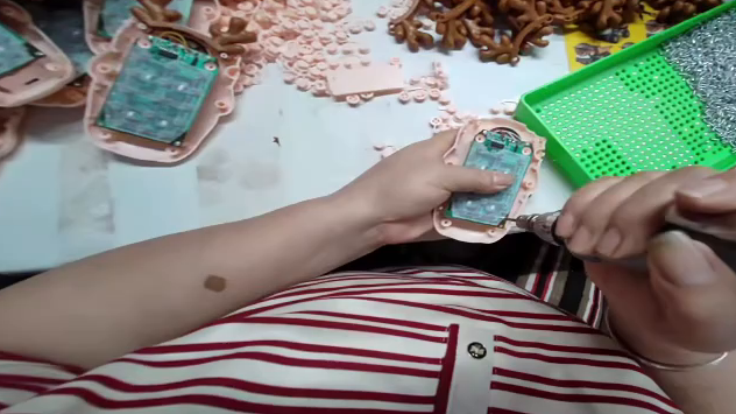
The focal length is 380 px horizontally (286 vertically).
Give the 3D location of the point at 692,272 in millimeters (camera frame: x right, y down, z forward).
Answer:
(83, 23, 78)

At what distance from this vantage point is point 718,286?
76 mm

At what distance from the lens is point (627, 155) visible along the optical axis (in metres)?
0.26

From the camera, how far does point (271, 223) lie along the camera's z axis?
0.24 metres

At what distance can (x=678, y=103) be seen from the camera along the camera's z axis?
253 millimetres

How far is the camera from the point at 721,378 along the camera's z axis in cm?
15.7

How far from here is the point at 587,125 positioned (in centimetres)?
26.5

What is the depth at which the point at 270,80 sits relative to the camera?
12.69 inches

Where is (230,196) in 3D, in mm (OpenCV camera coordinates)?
(-93, -10, 321)

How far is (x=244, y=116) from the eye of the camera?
325mm

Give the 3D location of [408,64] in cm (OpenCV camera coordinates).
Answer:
(3.4, -15.1, 30.5)

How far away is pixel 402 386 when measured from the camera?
0.17 metres
